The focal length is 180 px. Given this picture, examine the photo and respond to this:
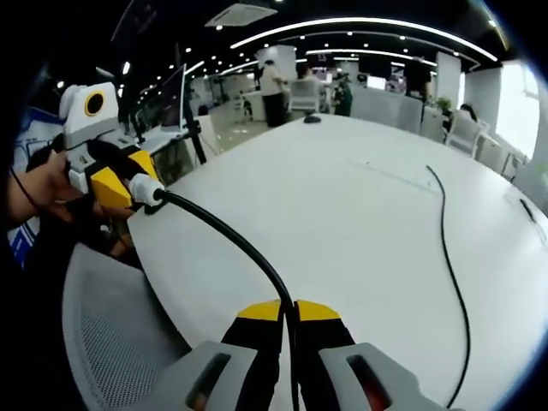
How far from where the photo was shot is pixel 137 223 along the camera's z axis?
0.402m

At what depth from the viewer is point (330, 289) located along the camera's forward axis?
23.6cm

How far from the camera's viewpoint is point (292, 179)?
46.2 cm

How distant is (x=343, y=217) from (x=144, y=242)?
1.500ft

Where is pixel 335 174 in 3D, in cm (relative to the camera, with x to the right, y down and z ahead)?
(14.3, -10.3, 46.4)

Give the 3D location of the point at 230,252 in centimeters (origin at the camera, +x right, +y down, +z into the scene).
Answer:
(-9.0, 7.0, 30.7)

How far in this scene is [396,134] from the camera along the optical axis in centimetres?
71.9

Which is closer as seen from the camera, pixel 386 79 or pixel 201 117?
pixel 201 117

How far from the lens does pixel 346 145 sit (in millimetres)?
615

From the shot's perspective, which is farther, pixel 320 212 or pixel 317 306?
pixel 320 212

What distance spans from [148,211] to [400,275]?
0.627 metres

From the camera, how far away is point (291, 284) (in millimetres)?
251

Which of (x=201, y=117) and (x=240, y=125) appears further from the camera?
(x=240, y=125)

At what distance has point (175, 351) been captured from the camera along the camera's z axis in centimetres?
17.2

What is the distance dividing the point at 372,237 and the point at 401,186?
0.708 feet

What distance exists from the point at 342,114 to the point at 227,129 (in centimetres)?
284.6

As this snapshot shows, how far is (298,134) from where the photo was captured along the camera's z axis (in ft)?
2.455
